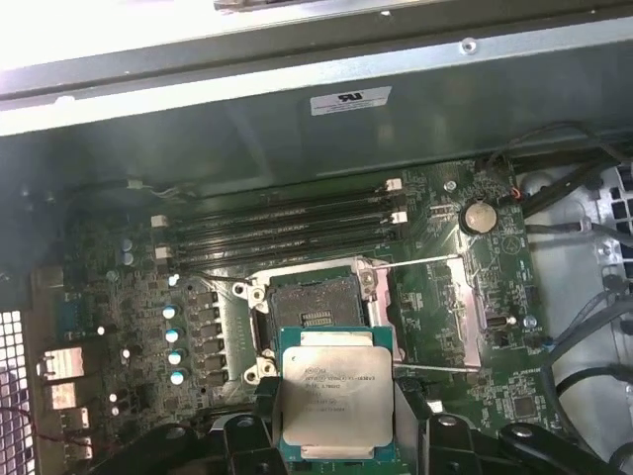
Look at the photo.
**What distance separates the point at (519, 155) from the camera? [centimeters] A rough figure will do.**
approximately 27 cm

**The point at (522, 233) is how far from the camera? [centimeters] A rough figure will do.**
approximately 25 cm

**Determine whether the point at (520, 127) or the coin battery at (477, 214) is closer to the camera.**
the point at (520, 127)

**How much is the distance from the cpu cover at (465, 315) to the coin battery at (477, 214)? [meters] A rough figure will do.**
approximately 0.06 m

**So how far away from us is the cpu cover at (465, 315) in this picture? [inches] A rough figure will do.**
approximately 10 in

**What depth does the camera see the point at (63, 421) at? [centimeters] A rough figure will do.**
approximately 23 cm

